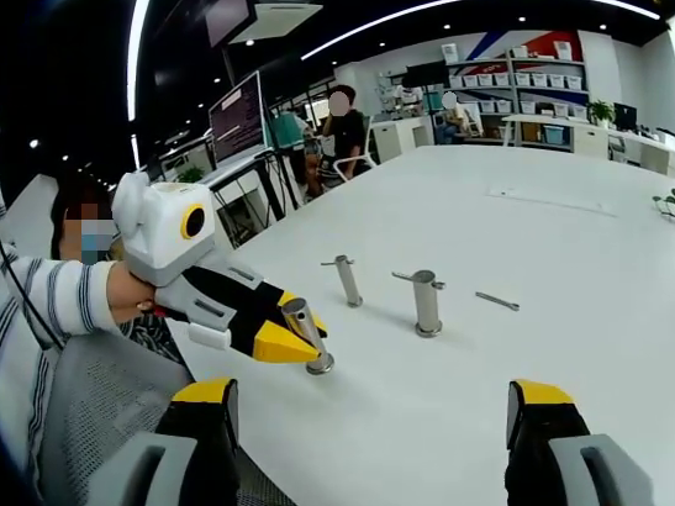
Prompt: If I drew a straight line from the spot at (x=183, y=353) to the wall screen located at (x=240, y=114), how long would it be?
Response: around 685 millimeters

Prompt: If I drew a straight line from the spot at (x=158, y=259) to the spot at (x=277, y=436), how long would it be?
Response: around 167 millimeters

Prompt: If I drew a straight line from the spot at (x=235, y=335) to the spot at (x=451, y=84), how long would it be?
Response: around 5726 millimeters

Prompt: If I drew a straight line from the spot at (x=168, y=261) to the spot at (x=427, y=120), how long would it be?
Response: around 4201 millimeters

Prompt: How much more distant from the viewpoint is the wall screen located at (x=240, y=114) than the spot at (x=158, y=259)?
Response: around 535 millimeters

